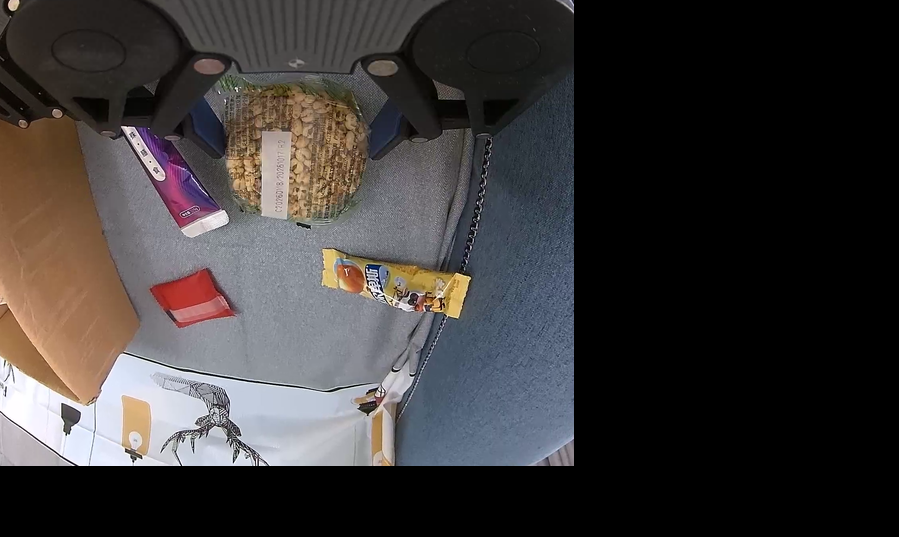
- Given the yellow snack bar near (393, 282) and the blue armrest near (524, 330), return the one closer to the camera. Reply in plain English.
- Between the yellow snack bar near (393, 282) and the blue armrest near (524, 330), the one more in the foreground is the blue armrest.
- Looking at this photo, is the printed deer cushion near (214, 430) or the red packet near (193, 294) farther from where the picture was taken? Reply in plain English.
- Depth comparison of the printed deer cushion near (214, 430) and the red packet near (193, 294): the farther is the printed deer cushion.
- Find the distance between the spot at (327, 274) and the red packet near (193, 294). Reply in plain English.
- From the spot at (327, 274) to the red packet near (193, 294) it is 12.9 cm.
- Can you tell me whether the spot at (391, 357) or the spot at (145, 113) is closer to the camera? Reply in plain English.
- Of the spot at (391, 357) and the spot at (145, 113), nearest the camera position is the spot at (145, 113).
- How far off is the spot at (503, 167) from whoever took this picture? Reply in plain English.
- The spot at (503, 167) is at a depth of 12.7 cm.
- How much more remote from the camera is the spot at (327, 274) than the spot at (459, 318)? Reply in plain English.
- The extra depth of the spot at (327, 274) over the spot at (459, 318) is 6.2 cm.
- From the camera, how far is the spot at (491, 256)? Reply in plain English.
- The distance between the lens and the spot at (491, 256) is 14.6 cm.
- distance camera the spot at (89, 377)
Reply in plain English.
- The spot at (89, 377) appears at a camera distance of 21.7 cm.
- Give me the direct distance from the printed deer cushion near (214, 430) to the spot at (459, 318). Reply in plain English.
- The estimated distance from the spot at (459, 318) to the printed deer cushion near (214, 430) is 40.9 cm.
